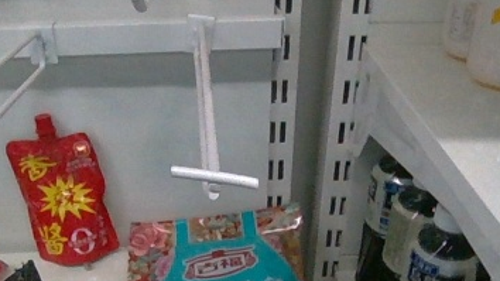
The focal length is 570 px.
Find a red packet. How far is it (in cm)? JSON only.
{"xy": [57, 170], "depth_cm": 60.6}
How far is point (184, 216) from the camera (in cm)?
67.0
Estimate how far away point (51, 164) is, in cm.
60.4
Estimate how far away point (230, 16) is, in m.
0.54
